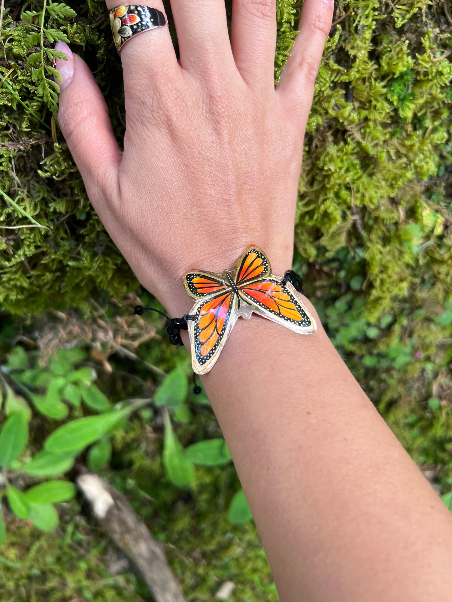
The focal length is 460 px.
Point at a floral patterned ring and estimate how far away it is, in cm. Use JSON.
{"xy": [133, 22], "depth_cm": 18.0}
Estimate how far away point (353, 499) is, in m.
0.136
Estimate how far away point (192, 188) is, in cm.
20.2
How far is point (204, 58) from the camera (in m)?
0.193
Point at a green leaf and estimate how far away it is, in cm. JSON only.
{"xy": [82, 432], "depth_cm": 27.0}
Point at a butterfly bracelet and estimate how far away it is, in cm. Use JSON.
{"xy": [237, 304], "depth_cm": 18.2}
